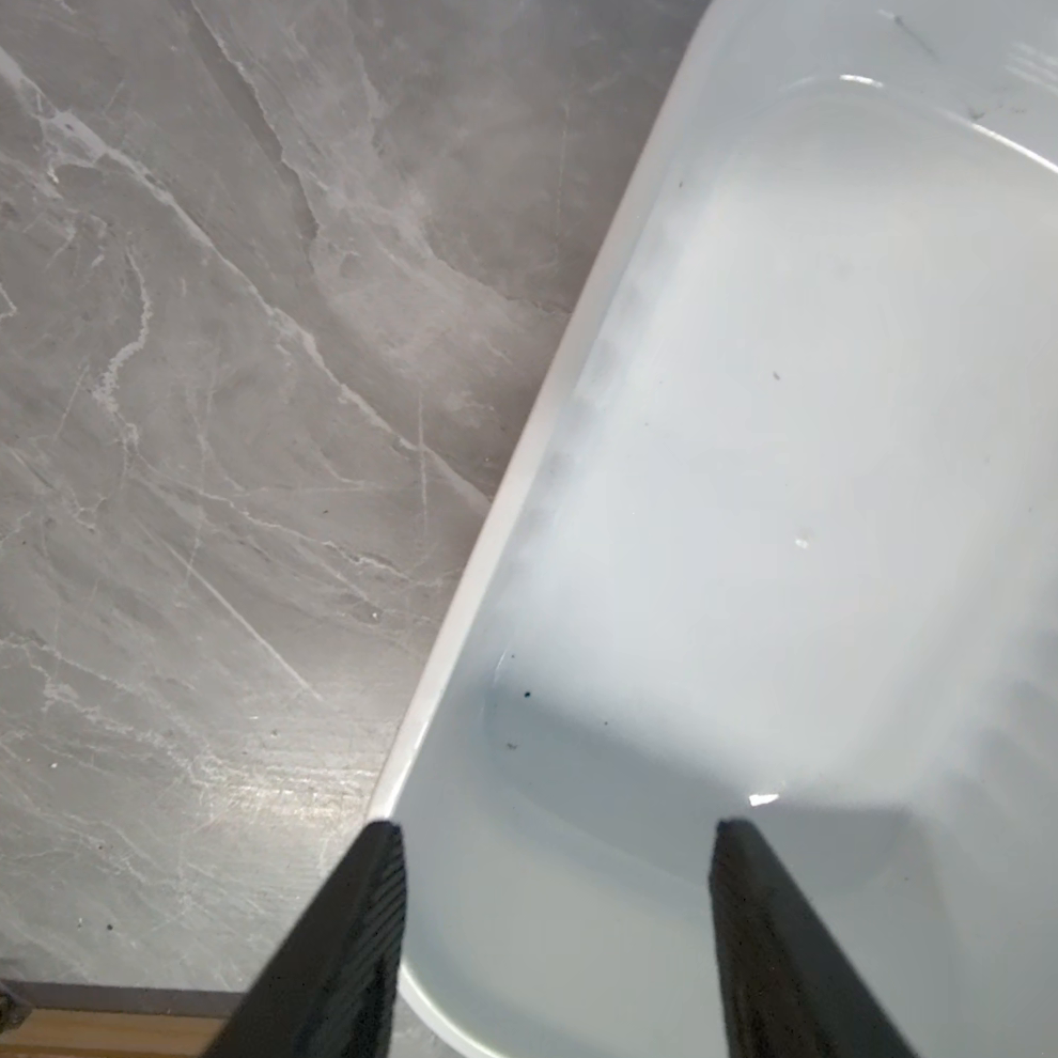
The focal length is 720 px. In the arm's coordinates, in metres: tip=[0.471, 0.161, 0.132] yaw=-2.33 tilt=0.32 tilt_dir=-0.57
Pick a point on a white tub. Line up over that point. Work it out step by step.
White tub: at (1040, 398)
Where the gripper would land: (575, 570)
Gap right in the image ~ 0.124 m
Gap up in the image ~ 0.047 m
Image right, in the arm's axes = (cos(yaw), sin(yaw)) = (cos(-2.33), sin(-2.33)) = (-0.688, -0.725)
Image up, in the arm's axes = (-sin(yaw), cos(yaw)) = (0.725, -0.688)
Move = gap right * image right + gap up * image up = 0.124 * (-0.688, -0.725) + 0.047 * (0.725, -0.688) = (-0.051, -0.122) m
Target = tip + move = (0.471, 0.161) + (-0.051, -0.122) = (0.420, 0.039) m
Length of the move = sqrt((-0.051)**2 + (-0.122)**2) = 0.132 m
Already lined up (within 0.02 m)? 0.132 >= 0.02, so no
